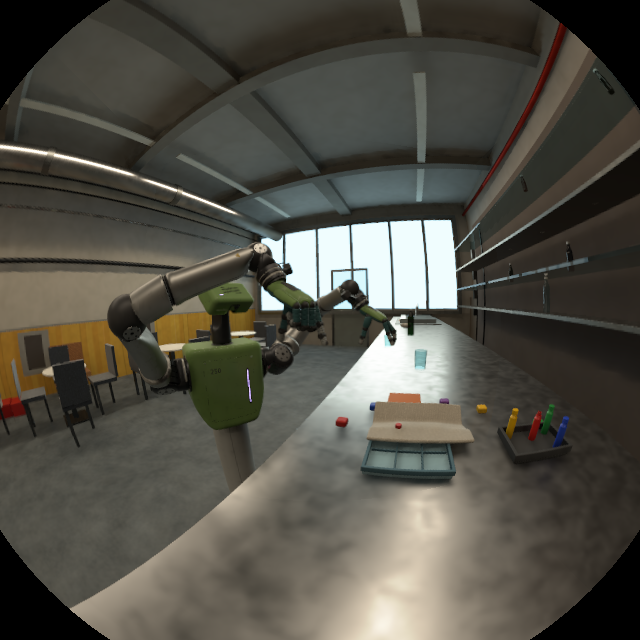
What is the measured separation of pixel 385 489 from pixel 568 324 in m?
2.379

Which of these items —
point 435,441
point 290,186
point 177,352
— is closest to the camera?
point 435,441

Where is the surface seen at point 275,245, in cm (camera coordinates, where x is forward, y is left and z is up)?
(830.1, 168.1, 281.4)

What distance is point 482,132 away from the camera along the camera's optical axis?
243.3cm

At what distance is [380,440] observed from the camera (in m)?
0.501

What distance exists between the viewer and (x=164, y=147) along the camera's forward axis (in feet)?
8.479

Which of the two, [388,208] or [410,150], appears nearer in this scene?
[410,150]

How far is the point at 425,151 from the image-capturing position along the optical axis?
327.1cm

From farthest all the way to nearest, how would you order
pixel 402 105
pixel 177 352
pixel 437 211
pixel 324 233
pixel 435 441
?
pixel 324 233 > pixel 437 211 > pixel 177 352 > pixel 402 105 > pixel 435 441

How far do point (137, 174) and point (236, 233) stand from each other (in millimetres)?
4929

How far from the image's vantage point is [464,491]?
302mm

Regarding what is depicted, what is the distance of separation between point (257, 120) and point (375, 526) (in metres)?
4.312

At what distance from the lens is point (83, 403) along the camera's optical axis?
1.462 meters

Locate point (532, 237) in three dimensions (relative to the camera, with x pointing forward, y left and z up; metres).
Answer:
(1.456, -2.059, 0.799)

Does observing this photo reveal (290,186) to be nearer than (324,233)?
Yes

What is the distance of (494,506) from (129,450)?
9.572ft

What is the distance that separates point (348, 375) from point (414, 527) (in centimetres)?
88.7

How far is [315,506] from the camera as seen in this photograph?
0.328m

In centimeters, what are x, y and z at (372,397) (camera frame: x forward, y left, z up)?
(84.3, -20.3, -30.0)

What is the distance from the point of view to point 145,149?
2.538 meters

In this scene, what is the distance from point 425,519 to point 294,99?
423.6cm

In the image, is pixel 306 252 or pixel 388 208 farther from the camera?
pixel 306 252

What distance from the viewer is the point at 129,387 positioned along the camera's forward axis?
327.5 cm
